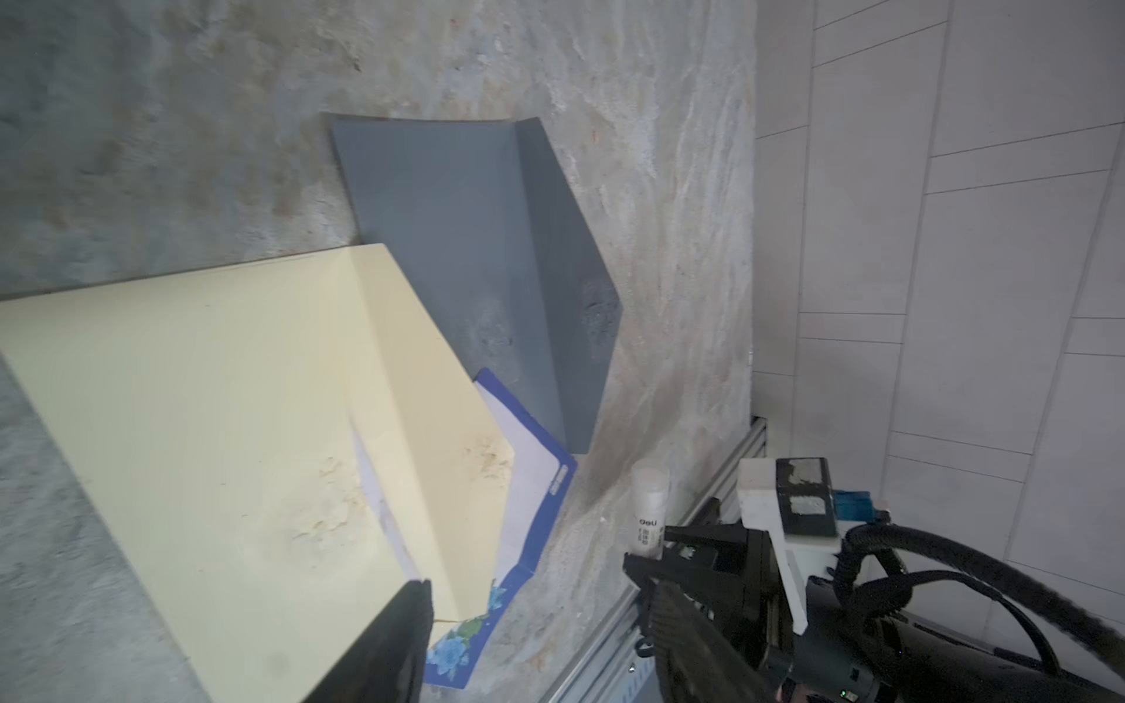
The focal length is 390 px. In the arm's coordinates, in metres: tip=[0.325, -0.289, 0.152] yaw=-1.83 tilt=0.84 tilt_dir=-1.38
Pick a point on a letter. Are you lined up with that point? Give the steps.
Letter: at (529, 487)
Going straight down, the gripper lands at: (334, 457)
Offset right in the image: about 0.129 m
Offset up in the image: about -0.052 m
Image right, in the arm's axes = (cos(yaw), sin(yaw)) = (cos(-1.83), sin(-1.83)) = (-0.256, -0.967)
Image up, in the arm's axes = (-sin(yaw), cos(yaw)) = (0.967, -0.256)
Move = offset right * image right + offset up * image up = 0.129 * (-0.256, -0.967) + (-0.052) * (0.967, -0.256) = (-0.083, -0.111) m
New position = tip + move = (0.325, -0.289) + (-0.083, -0.111) = (0.242, -0.400) m
Length of the move = sqrt((-0.083)^2 + (-0.111)^2) = 0.139 m
Lined up (within 0.02 m)? 0.139 >= 0.02, so no
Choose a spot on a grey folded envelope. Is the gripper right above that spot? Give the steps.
Grey folded envelope: at (475, 243)
Going straight down, the gripper lands at: (334, 457)
Offset right in the image: about 0.083 m
Offset up in the image: about 0.104 m
Image right, in the arm's axes = (cos(yaw), sin(yaw)) = (cos(-1.83), sin(-1.83)) = (-0.256, -0.967)
Image up, in the arm's axes = (-sin(yaw), cos(yaw)) = (0.967, -0.256)
Move = offset right * image right + offset up * image up = 0.083 * (-0.256, -0.967) + 0.104 * (0.967, -0.256) = (0.079, -0.107) m
New position = tip + move = (0.325, -0.289) + (0.079, -0.107) = (0.404, -0.396) m
Length of the move = sqrt(0.079^2 + (-0.107)^2) = 0.133 m
Lined up (within 0.02 m)? 0.133 >= 0.02, so no
